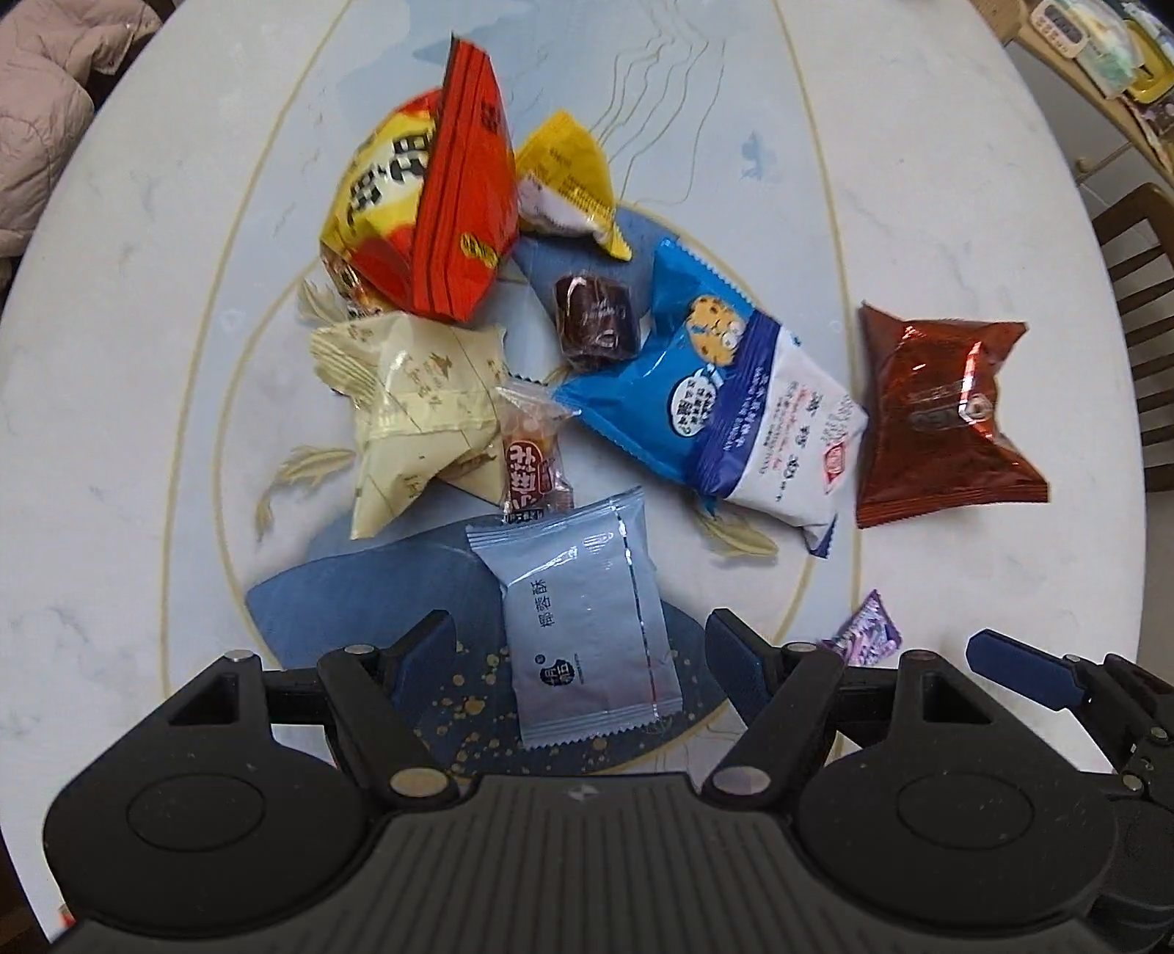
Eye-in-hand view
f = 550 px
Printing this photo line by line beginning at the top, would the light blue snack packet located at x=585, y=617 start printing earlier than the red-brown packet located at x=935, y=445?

no

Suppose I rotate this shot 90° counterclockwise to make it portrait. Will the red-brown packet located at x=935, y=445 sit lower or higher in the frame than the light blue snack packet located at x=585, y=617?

higher

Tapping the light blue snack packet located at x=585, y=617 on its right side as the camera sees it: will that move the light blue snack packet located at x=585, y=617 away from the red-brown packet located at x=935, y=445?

yes

